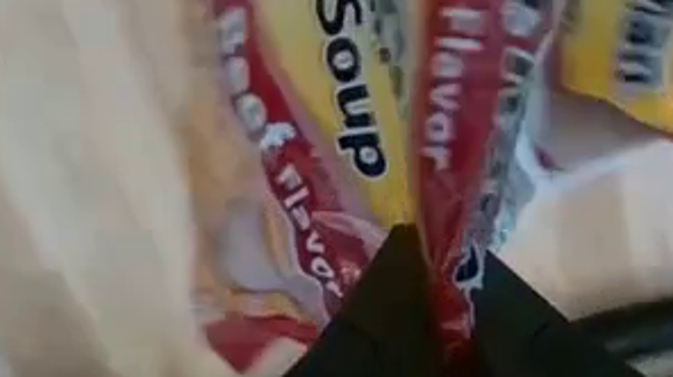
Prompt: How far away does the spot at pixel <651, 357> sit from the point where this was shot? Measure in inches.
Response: 14 inches

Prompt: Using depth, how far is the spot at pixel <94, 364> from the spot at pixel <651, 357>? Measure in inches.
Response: 11 inches

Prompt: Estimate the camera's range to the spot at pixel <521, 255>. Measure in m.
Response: 0.35 meters

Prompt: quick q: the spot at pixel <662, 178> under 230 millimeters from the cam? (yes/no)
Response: no

